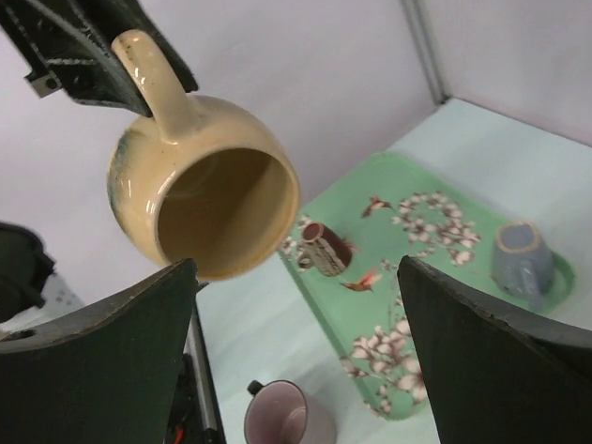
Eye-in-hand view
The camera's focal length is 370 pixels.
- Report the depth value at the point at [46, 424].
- Around 0.066 m
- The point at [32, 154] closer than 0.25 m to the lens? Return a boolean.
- False
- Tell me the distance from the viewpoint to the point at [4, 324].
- Around 0.376 m
